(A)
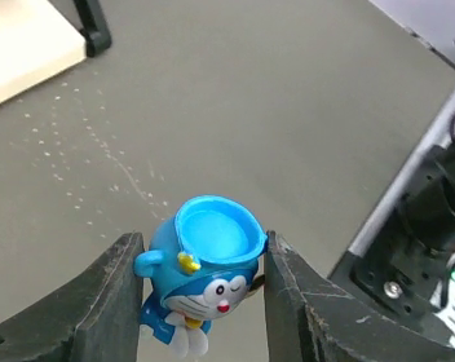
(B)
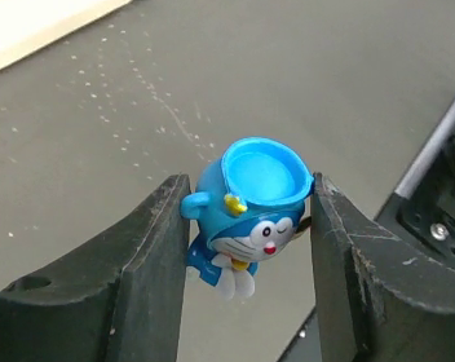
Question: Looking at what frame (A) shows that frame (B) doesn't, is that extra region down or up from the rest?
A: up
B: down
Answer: A

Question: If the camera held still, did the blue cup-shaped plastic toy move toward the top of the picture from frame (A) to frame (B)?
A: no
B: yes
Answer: B

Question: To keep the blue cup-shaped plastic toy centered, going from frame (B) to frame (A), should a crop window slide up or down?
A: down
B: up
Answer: A

